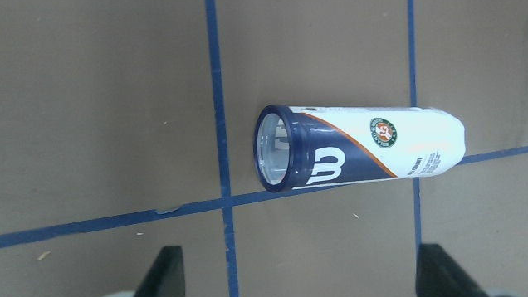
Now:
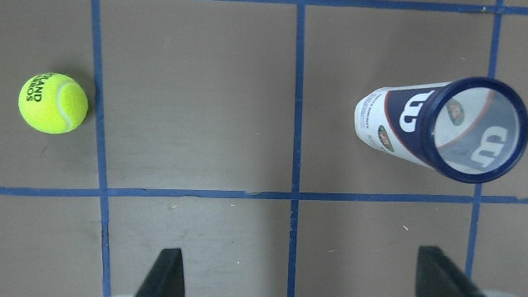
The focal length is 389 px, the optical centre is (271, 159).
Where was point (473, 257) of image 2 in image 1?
[421, 233]
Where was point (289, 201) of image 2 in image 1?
[219, 211]
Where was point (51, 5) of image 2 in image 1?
out of view
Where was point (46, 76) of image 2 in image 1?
out of view
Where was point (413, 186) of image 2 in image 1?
hidden
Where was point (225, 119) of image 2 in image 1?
[110, 106]
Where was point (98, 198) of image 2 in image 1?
out of view
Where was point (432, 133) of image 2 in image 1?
moved
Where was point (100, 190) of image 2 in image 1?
out of view
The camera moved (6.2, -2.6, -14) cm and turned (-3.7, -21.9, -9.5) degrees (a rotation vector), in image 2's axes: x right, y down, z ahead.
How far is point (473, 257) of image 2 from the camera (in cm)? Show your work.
Match in image 1: (421, 233)
Lens distortion: small
With the camera's turn undone = (421, 233) rotated by (3.7, 21.9, 9.5) degrees = (610, 267)
Disparity in x = 610 - 473 = 137 px
Pixels from centre = 610 - 271 = 339 px
Depth = (focal length * move right - pixels from centre * move ahead) / disparity = (389 * 6.2 - 339 * (-14)) / 137 = (2411.8 - (-4746)) / 137 = 7157.8 / 137 = 52.2 cm
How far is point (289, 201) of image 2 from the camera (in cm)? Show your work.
Match in image 1: (219, 211)
Lens distortion: small
With the camera's turn undone = (219, 211) rotated by (3.7, 21.9, 9.5) degrees = (363, 189)
Disparity in x = 363 - 289 = 74 px
Pixels from centre = 363 - 271 = 92 px
Depth = (focal length * move right - pixels from centre * move ahead) / disparity = (389 * 6.2 - 92 * (-14)) / 74 = (2411.8 - (-1288)) / 74 = 3699.8 / 74 = 50.0 cm
